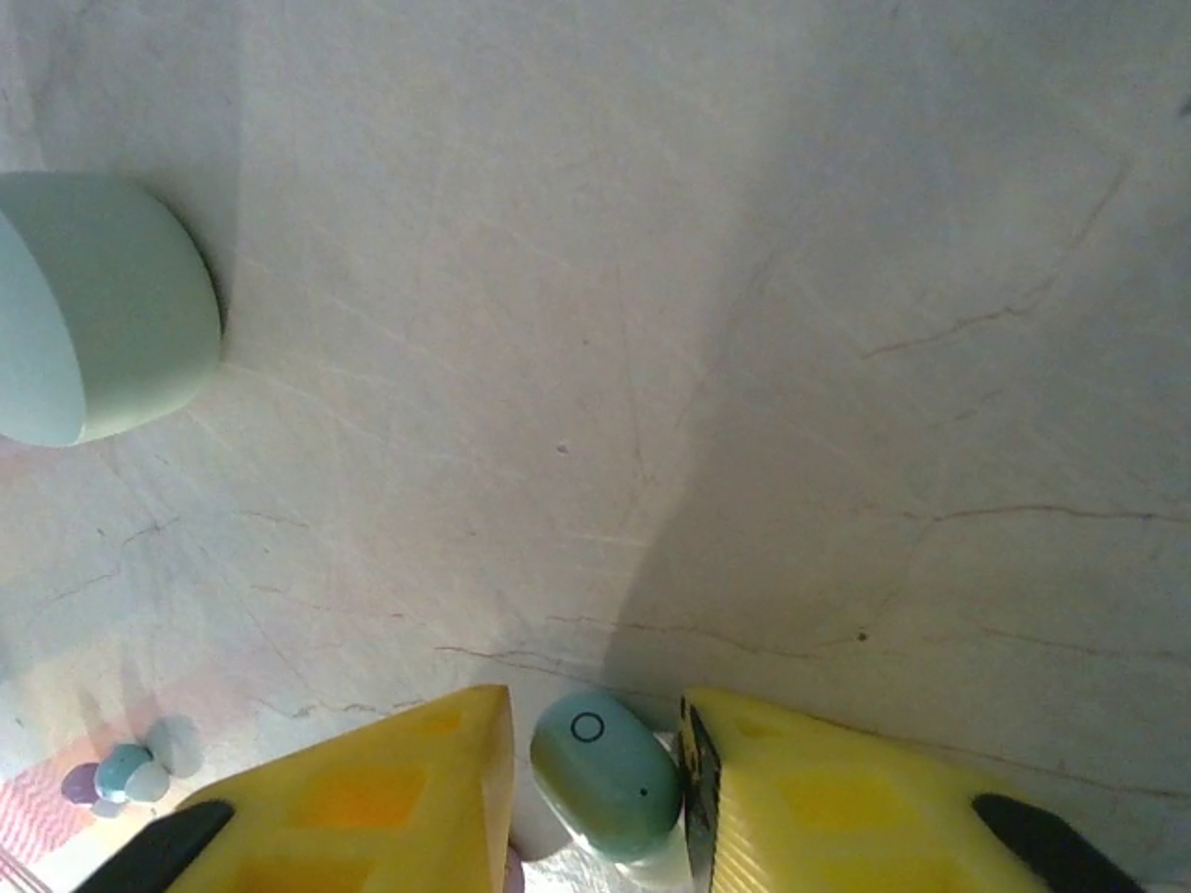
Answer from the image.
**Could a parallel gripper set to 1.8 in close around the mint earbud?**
Yes.

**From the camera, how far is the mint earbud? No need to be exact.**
Around 3 in.

